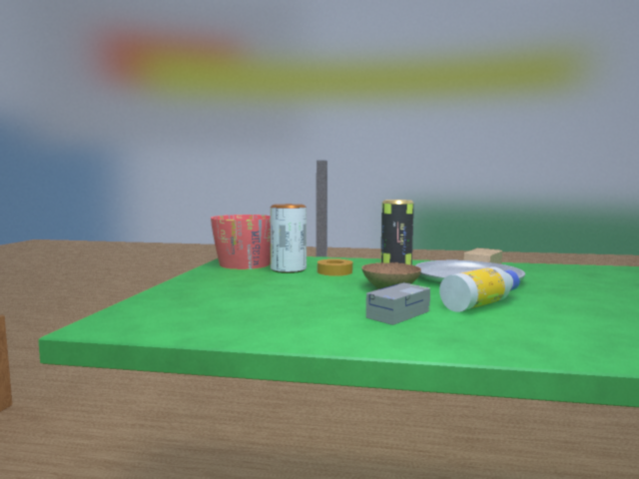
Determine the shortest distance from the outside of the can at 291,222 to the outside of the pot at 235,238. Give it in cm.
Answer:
1.0cm
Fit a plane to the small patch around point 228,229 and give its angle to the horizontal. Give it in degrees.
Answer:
83 deg
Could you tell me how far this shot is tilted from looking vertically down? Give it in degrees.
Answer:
82 deg
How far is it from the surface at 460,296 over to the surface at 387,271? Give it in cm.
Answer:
18.2cm
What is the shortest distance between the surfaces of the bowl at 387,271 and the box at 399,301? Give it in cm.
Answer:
5.2cm
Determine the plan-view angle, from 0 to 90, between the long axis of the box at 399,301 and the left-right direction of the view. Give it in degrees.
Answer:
45 deg
